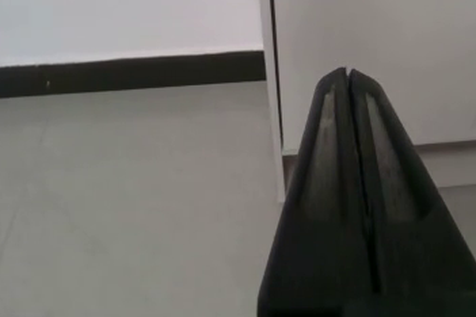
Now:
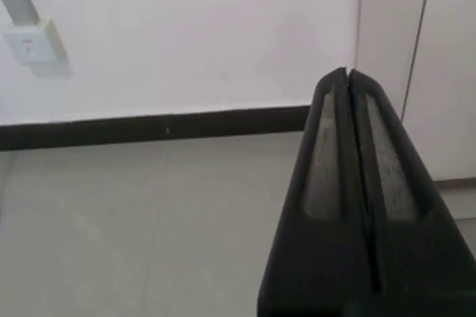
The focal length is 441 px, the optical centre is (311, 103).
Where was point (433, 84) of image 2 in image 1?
[299, 24]
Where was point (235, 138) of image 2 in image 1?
[127, 94]
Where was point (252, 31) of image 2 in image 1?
out of view
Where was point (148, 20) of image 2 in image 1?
out of view
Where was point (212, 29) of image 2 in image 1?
out of view
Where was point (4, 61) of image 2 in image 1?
out of view
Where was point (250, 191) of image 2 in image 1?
[134, 158]
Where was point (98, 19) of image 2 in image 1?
out of view
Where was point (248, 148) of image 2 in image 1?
[141, 105]
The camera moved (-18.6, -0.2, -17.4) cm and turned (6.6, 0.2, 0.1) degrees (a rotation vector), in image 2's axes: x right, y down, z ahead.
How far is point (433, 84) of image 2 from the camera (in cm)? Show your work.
In image 1: (299, 24)
Lens distortion: small
With the camera's turn undone = (299, 24) rotated by (-6.6, -0.2, -0.1) degrees = (298, 76)
Disparity in x = 298 - 433 = -135 px
Pixels from centre = 298 - 311 = -13 px
Depth = (focal length * move right - pixels from centre * move ahead) / disparity = (441 * (-18.6) - (-13) * (-17.4)) / (-135) = (-8202.6 - 226.2) / (-135) = -8428.8 / (-135) = 62.4 cm
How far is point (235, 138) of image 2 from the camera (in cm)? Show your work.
In image 1: (127, 94)
Lens distortion: small
With the camera's turn undone = (127, 94) rotated by (-6.6, -0.2, -0.1) degrees = (124, 145)
Disparity in x = 124 - 235 = -111 px
Pixels from centre = 124 - 311 = -187 px
Depth = (focal length * move right - pixels from centre * move ahead) / disparity = (441 * (-18.6) - (-187) * (-17.4)) / (-111) = (-8202.6 - 3253.8) / (-111) = -11456.4 / (-111) = 103.2 cm
